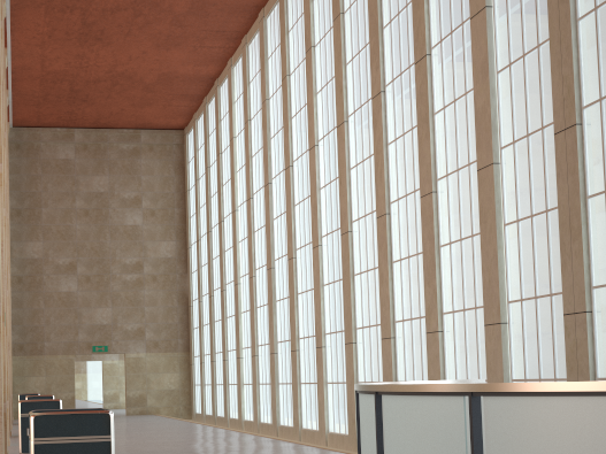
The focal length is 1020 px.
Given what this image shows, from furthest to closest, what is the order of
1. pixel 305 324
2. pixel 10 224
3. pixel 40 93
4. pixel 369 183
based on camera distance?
pixel 10 224, pixel 40 93, pixel 305 324, pixel 369 183

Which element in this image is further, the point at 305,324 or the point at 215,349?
the point at 215,349

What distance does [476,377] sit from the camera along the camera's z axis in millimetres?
23805

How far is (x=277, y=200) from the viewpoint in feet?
136

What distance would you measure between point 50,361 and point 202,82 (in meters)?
18.9

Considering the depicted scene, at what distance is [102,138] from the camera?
2409 inches

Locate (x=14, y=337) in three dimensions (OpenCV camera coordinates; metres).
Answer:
(-16.88, 6.41, 58.10)

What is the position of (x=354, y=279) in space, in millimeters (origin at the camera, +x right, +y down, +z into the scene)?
(1602, 1666, 32073)

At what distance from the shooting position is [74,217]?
60.2 metres

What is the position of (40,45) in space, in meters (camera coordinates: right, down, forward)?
(-11.91, -8.25, 46.19)

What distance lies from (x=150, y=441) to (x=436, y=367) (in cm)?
1072

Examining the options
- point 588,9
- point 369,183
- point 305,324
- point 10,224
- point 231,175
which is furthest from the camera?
point 10,224

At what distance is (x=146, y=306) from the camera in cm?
6053

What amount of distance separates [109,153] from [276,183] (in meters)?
22.6

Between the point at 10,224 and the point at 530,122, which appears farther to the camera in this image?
the point at 10,224

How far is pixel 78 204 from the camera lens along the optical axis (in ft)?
198

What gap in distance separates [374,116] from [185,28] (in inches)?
689

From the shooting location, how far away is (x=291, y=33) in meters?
39.5

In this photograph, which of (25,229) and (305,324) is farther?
(25,229)

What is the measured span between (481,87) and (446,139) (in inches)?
91.9

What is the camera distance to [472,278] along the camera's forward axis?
24.1m

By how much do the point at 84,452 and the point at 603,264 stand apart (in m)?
10.7

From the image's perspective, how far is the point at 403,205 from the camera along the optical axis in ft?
93.0
